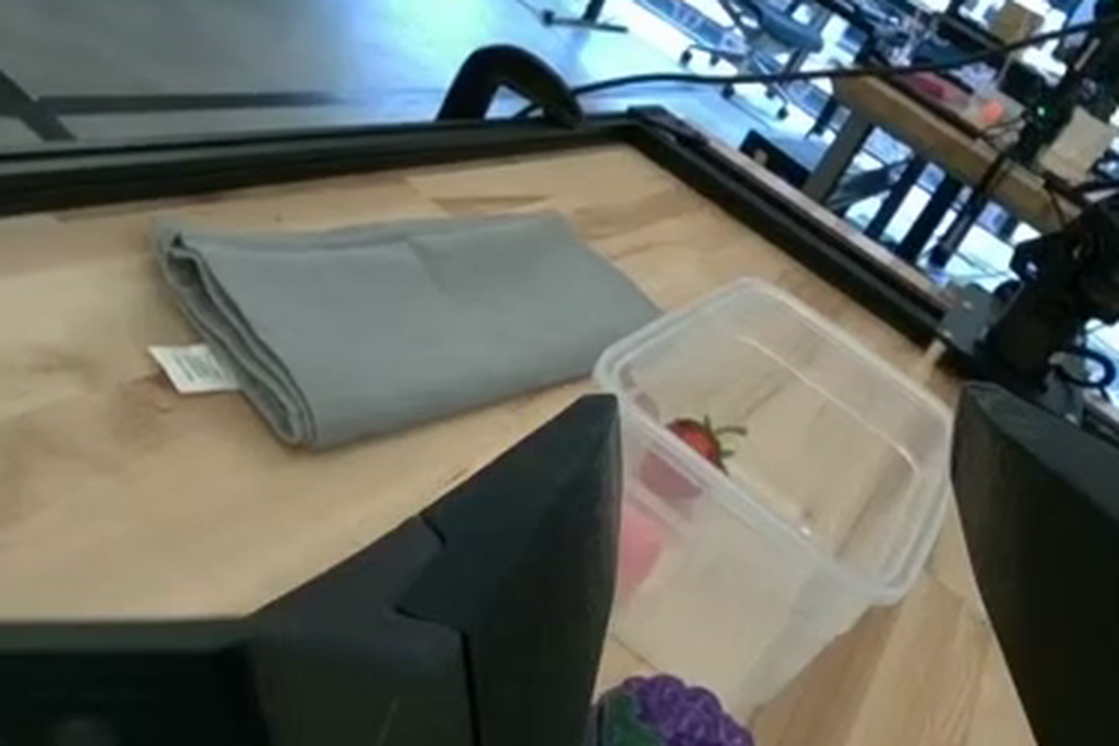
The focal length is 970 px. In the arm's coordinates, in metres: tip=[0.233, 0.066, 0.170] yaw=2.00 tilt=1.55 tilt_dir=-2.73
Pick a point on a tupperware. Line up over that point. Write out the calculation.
Tupperware: pixel (839, 499)
Going straight down, the gripper lands: below the image
Gap right in the image ≈ 0.161 m
Gap up in the image ≈ 0.299 m
Image right, in the arm's axes = (cos(yaw), sin(yaw)) = (cos(2.00), sin(2.00)) = (-0.416, 0.909)
Image up, in the arm's axes = (-sin(yaw), cos(yaw)) = (-0.909, -0.416)
Move = gap right · image right + gap up · image up = 0.161 · (-0.416, 0.909) + 0.299 · (-0.909, -0.416) = (-0.339, 0.022) m
Target = tip + move = (0.233, 0.066) + (-0.339, 0.022) = (-0.106, 0.088) m
Length of the move = √((-0.339)² + 0.022²) = 0.340 m
Lined up already (within 0.02 m)? 0.340 ≥ 0.02, so no
